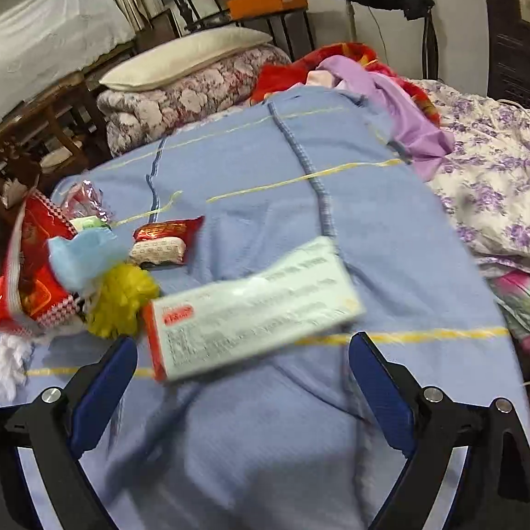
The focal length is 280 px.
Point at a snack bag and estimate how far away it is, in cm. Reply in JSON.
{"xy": [31, 277], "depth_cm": 13.1}
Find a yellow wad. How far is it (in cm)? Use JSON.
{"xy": [121, 298], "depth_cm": 15.8}
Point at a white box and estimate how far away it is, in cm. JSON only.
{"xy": [252, 309], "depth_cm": 14.0}
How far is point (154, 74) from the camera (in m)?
0.80
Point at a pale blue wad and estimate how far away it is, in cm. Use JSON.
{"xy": [82, 254], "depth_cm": 13.2}
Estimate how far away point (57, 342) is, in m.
0.19
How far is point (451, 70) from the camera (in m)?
0.78
